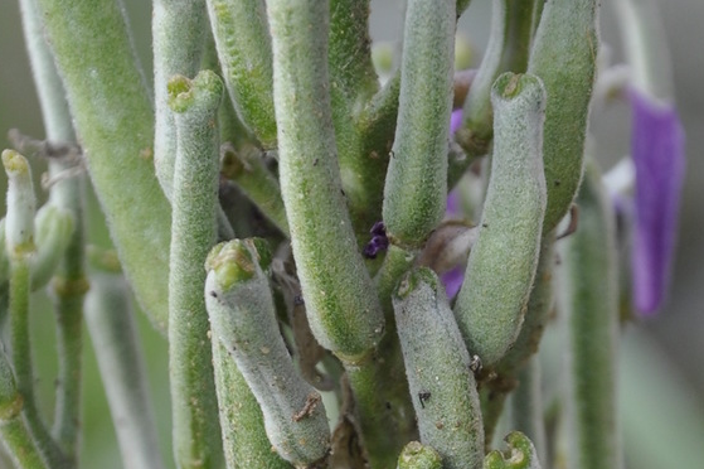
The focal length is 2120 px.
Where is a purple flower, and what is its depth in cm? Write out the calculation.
Position in the image: (655, 196)
Opposite edges: (650, 314), (655, 100)
Size in the image = √((655 - 650)² + (314 - 100)²) = 214 px
True size ≈ 1.6 cm
Distance = focal length × true size / size in the image = 2120 × 1.6 / 214 = 15.9 cm
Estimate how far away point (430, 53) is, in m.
0.121
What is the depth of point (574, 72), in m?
0.126
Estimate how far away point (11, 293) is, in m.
0.137
